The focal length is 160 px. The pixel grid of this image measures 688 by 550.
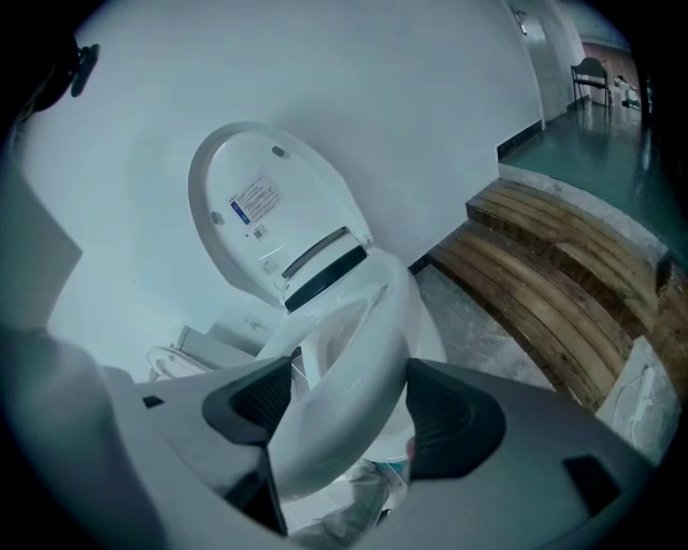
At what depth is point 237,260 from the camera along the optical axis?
18.09 inches

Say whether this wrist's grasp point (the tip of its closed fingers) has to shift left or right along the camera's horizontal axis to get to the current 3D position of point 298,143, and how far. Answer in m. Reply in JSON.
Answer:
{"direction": "left", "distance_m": 0.107}

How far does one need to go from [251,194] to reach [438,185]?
2.442ft

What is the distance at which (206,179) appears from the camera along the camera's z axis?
0.346 m

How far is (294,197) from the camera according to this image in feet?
1.357

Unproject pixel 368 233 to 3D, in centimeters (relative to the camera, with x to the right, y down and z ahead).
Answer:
(6.3, -12.6, 45.0)

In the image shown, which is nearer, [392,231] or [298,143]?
[298,143]

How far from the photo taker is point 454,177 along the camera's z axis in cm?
61.1

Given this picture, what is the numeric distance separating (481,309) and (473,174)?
2.218 ft

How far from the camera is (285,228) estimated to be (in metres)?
0.449

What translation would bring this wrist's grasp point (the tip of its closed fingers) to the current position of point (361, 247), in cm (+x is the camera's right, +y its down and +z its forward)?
(5.1, -13.7, 33.9)

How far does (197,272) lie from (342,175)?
68.4cm

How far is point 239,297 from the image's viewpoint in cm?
65.8

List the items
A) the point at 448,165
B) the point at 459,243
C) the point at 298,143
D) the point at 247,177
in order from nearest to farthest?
the point at 298,143 → the point at 247,177 → the point at 448,165 → the point at 459,243

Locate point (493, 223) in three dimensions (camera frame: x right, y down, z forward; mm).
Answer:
(728, -266, 613)

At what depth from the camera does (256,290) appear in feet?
1.609

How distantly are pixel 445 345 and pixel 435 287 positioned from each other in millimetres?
304

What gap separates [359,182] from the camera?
1.760 feet

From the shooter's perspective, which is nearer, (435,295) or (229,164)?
(229,164)

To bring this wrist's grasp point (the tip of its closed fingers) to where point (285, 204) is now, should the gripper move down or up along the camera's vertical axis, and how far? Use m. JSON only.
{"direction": "up", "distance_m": 0.260}

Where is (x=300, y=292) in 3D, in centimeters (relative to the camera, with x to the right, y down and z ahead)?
(-13.8, 4.5, 47.7)

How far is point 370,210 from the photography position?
613 millimetres

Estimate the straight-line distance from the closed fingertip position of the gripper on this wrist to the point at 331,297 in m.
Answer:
0.350

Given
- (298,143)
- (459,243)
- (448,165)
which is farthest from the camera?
(459,243)

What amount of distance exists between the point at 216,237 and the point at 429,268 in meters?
0.987

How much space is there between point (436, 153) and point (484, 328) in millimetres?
758
